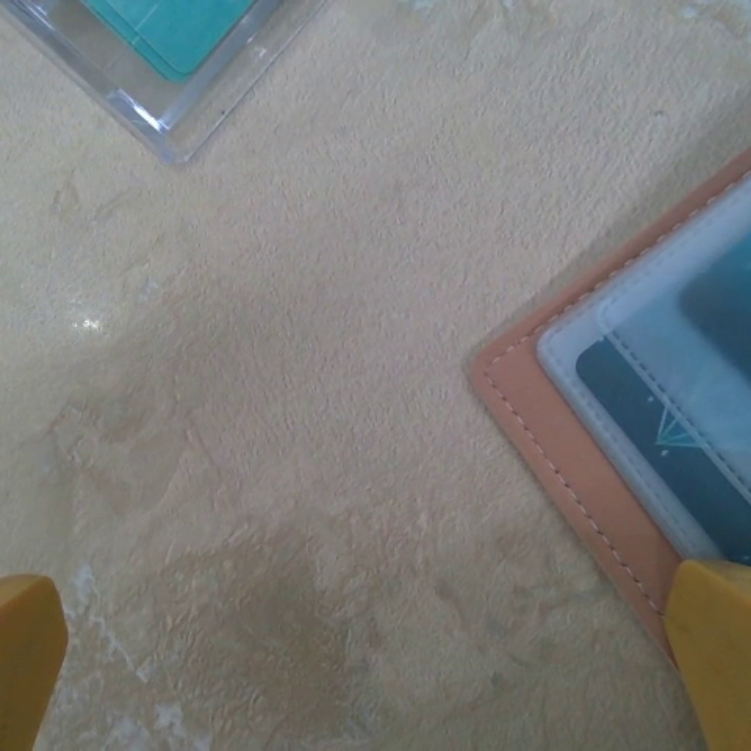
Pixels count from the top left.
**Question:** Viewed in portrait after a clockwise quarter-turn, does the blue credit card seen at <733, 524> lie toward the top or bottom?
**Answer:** bottom

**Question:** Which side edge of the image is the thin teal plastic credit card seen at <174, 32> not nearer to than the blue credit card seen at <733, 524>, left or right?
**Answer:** right

